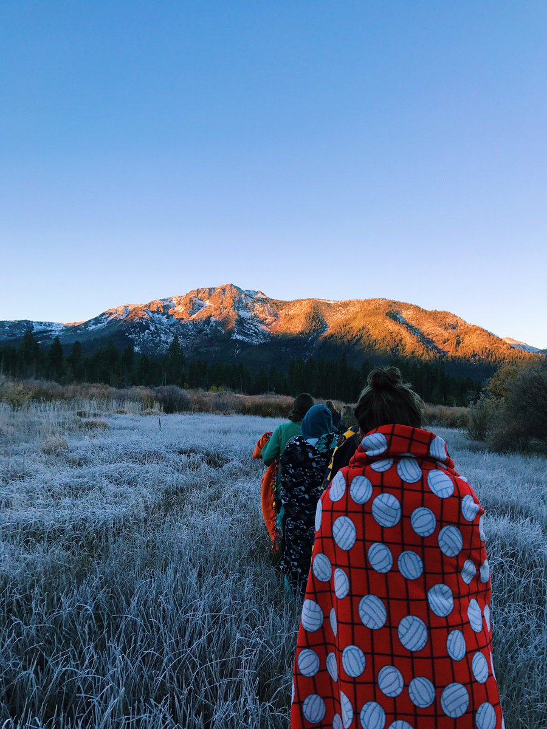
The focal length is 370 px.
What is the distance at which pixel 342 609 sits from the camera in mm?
1263

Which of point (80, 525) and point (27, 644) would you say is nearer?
point (27, 644)

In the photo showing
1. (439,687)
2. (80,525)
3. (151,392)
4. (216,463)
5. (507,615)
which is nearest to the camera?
(439,687)

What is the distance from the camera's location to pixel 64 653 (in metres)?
2.08

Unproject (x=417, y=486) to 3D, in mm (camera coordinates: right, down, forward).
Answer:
(484, 410, 1244)

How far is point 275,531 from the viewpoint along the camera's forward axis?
356cm

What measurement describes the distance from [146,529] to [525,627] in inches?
132

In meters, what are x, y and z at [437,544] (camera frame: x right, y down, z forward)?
(0.54, 0.59, 1.22)

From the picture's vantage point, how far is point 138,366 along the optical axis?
70000mm

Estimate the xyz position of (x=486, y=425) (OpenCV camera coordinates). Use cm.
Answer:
(722, 207, 1259)

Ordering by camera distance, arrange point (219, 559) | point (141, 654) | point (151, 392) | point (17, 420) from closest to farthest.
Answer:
point (141, 654) → point (219, 559) → point (17, 420) → point (151, 392)

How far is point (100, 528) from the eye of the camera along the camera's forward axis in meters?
3.82

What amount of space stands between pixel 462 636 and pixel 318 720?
0.63 meters

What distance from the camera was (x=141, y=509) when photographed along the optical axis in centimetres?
437

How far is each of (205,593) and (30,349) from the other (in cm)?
7318

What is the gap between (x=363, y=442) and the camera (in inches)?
51.6

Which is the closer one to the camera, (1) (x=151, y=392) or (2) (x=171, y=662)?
(2) (x=171, y=662)

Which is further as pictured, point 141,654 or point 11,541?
point 11,541

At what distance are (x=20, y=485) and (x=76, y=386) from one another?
69.5ft

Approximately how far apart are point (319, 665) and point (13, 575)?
97.0 inches

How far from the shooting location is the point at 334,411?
485cm

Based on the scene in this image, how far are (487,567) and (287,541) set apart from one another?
6.48ft

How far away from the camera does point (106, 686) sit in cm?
183
